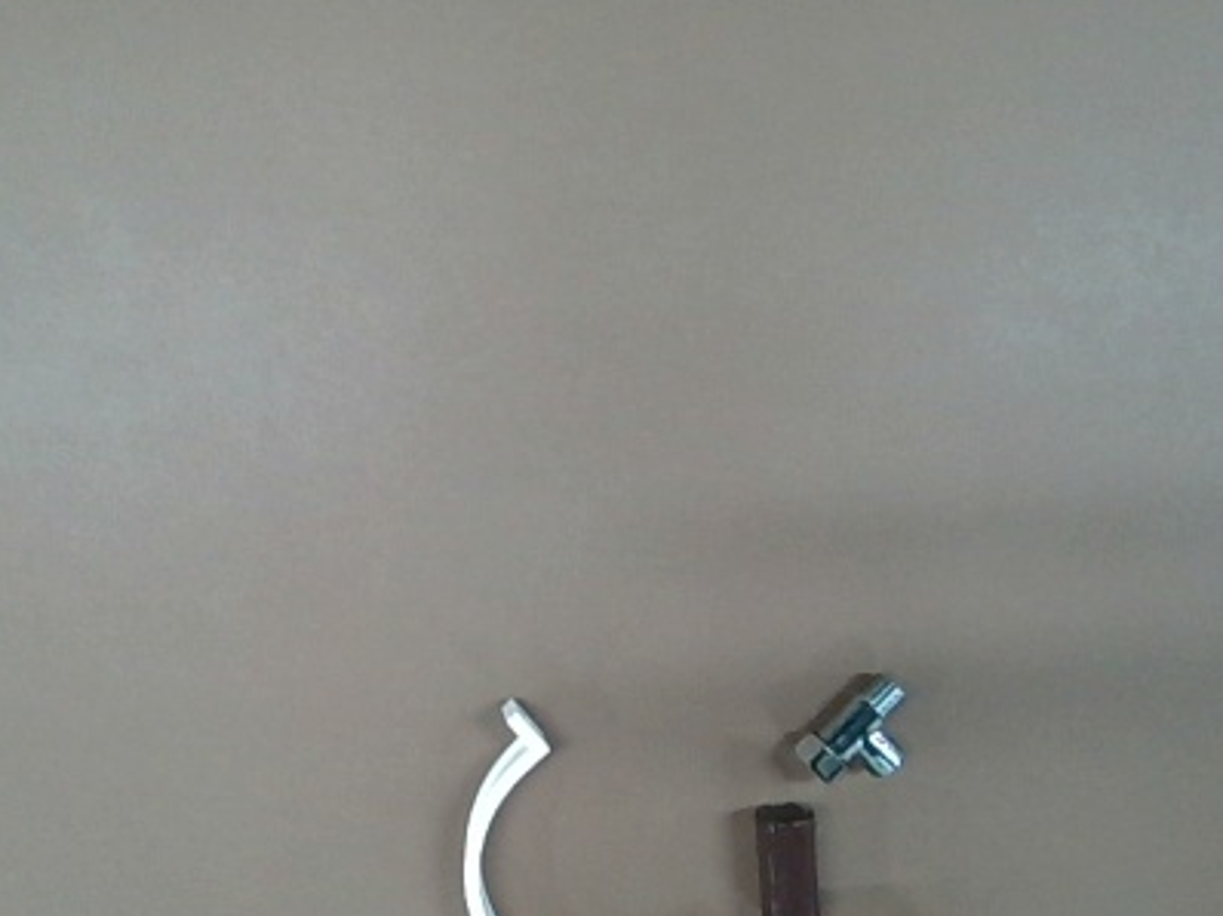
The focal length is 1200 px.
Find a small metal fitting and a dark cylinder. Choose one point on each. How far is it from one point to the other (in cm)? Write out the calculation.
Small metal fitting: at (843, 742), depth ≈ 57.3 cm
Dark cylinder: at (791, 865), depth ≈ 57.5 cm
Offset across the image ≈ 6.5 cm
Depth offset = 57.5 - 57.3 = 0.2 cm
Total distance = √(offset across the image² + depth offset²) = √(6.5² + 0.2²) = 6.5 cm
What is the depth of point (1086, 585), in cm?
58.7
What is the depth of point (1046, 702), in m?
0.593
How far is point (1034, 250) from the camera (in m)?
0.568
